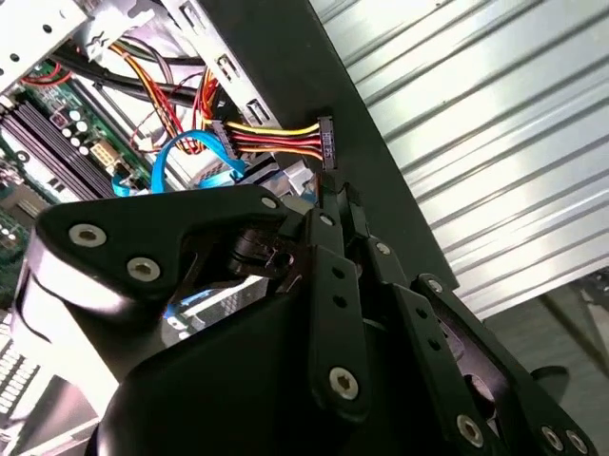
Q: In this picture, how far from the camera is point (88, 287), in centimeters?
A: 6.6
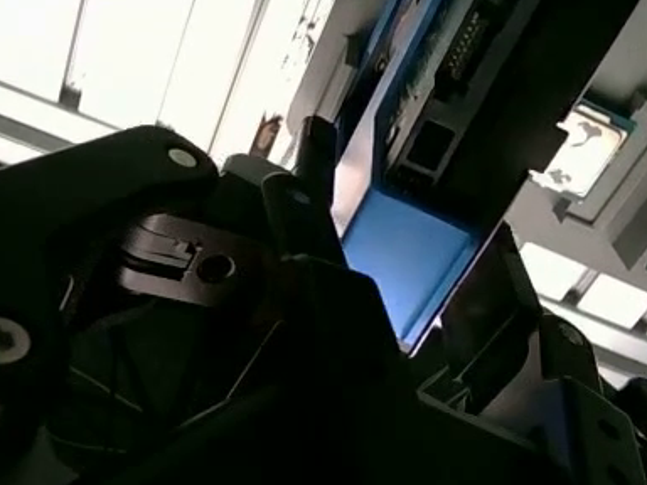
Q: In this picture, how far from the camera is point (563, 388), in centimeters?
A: 10.0
